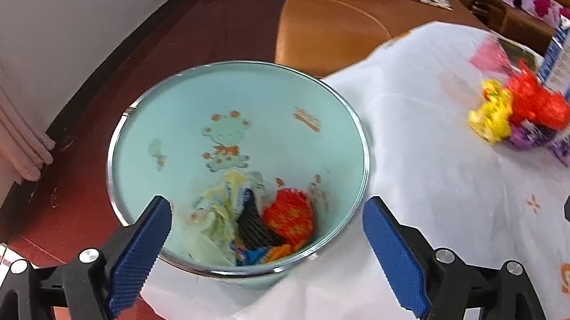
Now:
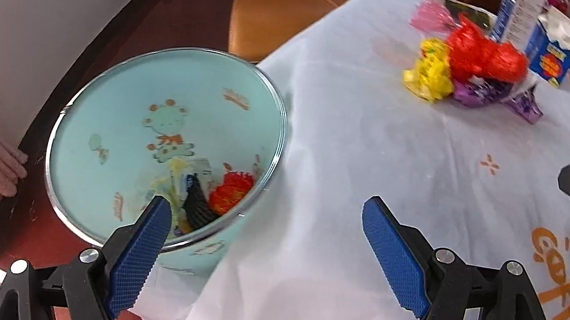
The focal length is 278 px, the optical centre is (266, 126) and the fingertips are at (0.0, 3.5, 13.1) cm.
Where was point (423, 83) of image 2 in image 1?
[487, 126]
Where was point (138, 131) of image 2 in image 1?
[196, 139]
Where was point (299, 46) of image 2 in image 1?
[371, 74]
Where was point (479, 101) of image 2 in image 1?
[529, 145]
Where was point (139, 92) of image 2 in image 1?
[204, 100]
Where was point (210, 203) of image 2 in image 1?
[264, 219]
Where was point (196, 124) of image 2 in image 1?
[256, 138]
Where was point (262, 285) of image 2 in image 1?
[335, 306]
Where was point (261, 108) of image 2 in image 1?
[333, 132]
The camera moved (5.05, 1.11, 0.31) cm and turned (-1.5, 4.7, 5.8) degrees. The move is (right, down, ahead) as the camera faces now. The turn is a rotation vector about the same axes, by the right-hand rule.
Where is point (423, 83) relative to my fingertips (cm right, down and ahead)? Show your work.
Match in image 1: (487, 126)
Lens distortion: too large to triangulate
Depth by eye ≈ 20.6 cm
Right of the camera ≈ 13.3 cm
Down from the camera ≈ -3.6 cm
Offset = (right, down, depth) − fingertips = (13.3, -3.6, 20.6) − (0.0, 3.5, 13.1) = (13.3, -7.1, 7.5) cm
Between the fingers? no
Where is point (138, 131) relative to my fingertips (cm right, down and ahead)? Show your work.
Match in image 1: (196, 139)
Lens distortion: too large to triangulate
Depth by eye ≈ 32.7 cm
Right of the camera ≈ -16.3 cm
Down from the camera ≈ 0.7 cm
Offset = (right, down, depth) − fingertips = (-16.3, 0.7, 32.7) − (0.0, 3.5, 13.1) = (-16.3, -2.8, 19.6) cm
Between the fingers? no
